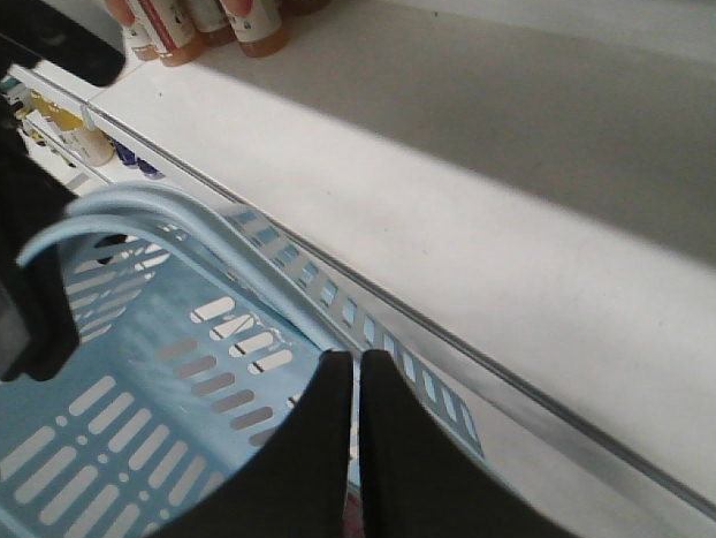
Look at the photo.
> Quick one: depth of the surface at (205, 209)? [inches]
roughly 7.8 in
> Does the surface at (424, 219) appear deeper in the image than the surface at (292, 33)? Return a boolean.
false
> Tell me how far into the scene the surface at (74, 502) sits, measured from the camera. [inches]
roughly 13.5 in
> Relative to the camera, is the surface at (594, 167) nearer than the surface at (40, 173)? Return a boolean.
false
